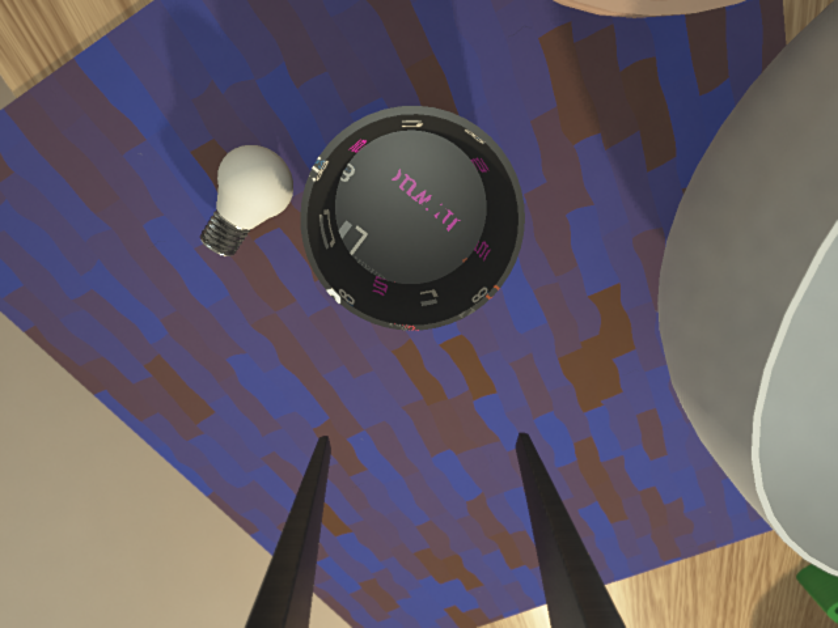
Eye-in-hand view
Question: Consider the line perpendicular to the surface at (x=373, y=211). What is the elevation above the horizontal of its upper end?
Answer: 90°.

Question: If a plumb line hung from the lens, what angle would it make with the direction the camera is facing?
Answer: 26°.

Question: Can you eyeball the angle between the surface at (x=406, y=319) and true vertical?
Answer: 8°.

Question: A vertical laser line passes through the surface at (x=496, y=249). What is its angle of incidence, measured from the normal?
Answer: 82°.

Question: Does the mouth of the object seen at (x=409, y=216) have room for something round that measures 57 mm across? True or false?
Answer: True.

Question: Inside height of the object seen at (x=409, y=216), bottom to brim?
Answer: 38 mm.

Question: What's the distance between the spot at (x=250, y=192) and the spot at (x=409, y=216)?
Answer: 73 mm.

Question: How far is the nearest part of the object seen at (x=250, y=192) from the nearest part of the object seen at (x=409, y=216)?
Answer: 12 mm.

